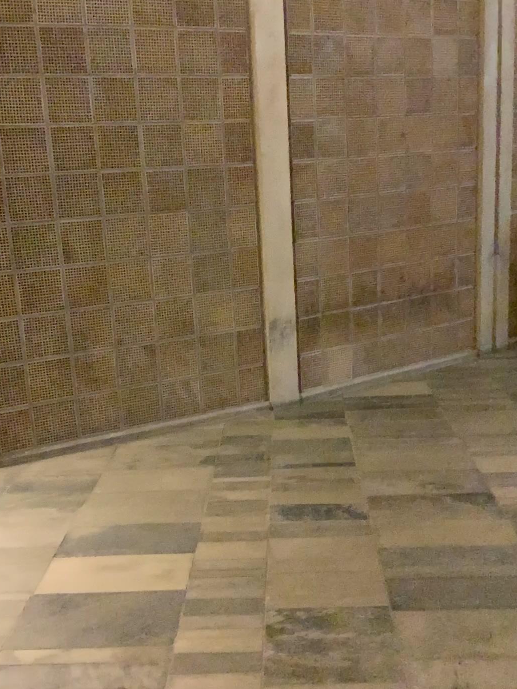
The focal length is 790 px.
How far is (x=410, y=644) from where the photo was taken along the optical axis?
2.67 metres

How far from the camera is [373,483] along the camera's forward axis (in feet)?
13.0

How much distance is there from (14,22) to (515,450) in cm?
344

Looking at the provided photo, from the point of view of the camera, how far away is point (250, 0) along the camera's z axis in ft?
15.0

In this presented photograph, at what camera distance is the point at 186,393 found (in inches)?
194

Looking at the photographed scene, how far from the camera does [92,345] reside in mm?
4575

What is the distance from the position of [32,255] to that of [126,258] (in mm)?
525

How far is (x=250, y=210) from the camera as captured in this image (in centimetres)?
485

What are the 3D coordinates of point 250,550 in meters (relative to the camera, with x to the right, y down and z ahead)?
(-0.04, 0.87, 3.37)

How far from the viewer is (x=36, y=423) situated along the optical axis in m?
4.52

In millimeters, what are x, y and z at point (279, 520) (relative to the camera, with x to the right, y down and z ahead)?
(97, 798, 3625)

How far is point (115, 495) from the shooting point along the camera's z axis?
156 inches

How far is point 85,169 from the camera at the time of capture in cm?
435

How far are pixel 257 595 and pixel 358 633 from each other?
0.44 m

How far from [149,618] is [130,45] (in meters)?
3.00

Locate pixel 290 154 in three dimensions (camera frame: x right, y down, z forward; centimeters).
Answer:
(20, -118, 490)

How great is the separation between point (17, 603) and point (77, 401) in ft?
5.56
